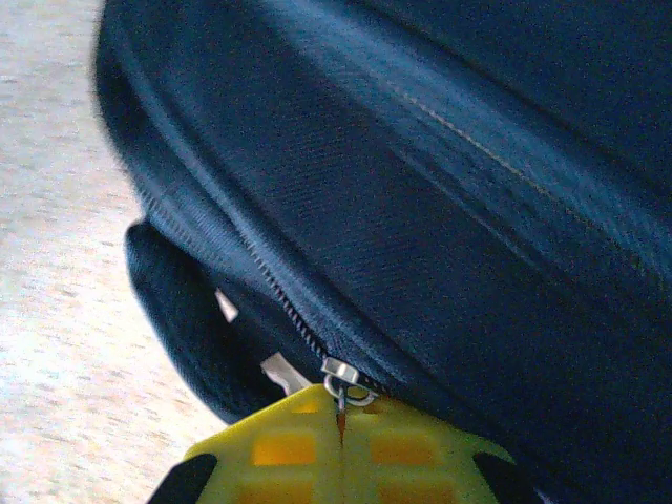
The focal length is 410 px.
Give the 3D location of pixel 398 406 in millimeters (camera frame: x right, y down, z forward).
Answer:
(12, 29, 78)

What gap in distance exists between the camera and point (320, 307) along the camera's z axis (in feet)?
0.264

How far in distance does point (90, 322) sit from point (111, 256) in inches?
1.44

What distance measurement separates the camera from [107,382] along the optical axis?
0.678 ft

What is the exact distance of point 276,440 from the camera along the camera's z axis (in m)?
0.071

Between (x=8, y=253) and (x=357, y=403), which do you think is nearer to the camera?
(x=357, y=403)

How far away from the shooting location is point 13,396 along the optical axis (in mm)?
221

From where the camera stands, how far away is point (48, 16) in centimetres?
20.1

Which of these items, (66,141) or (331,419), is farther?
(66,141)

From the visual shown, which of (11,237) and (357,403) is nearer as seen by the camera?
(357,403)

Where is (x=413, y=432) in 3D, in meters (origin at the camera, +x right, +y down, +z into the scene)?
(0.013, 0.030, 0.071)

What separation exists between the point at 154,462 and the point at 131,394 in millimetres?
36

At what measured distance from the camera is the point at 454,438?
0.219 ft

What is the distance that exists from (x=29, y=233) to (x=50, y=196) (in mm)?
24

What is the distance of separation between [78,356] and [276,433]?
0.187 m

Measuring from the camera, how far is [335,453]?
0.207 ft

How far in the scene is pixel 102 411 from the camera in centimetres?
20.8
